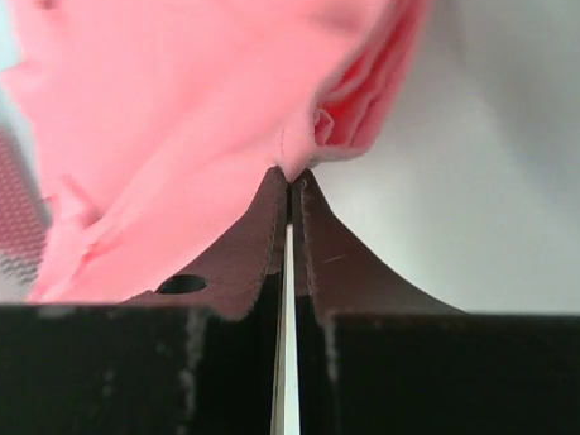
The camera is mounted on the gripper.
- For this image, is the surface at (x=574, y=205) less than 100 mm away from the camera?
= no
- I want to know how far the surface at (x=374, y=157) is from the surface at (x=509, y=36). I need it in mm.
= 96
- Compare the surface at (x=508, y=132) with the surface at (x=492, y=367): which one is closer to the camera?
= surface at (x=492, y=367)
